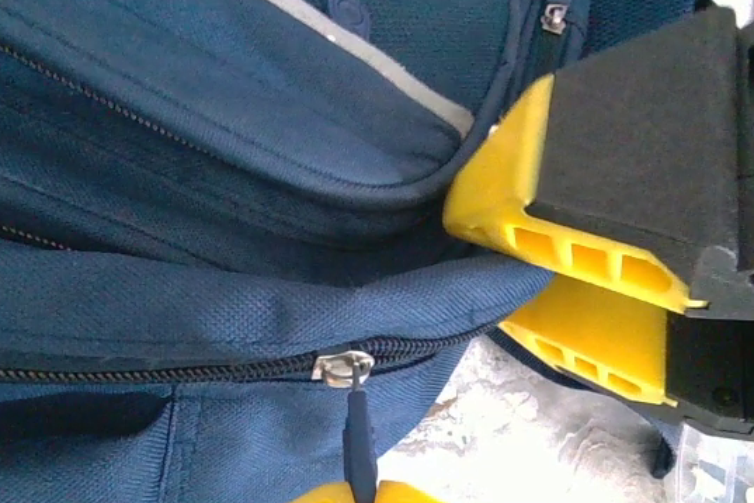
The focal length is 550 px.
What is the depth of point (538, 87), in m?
0.122
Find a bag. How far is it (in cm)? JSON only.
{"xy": [173, 180], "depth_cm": 12.7}
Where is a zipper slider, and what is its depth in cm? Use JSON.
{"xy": [333, 367], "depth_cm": 11.3}
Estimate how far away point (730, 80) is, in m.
0.104
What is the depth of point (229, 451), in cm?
13.4
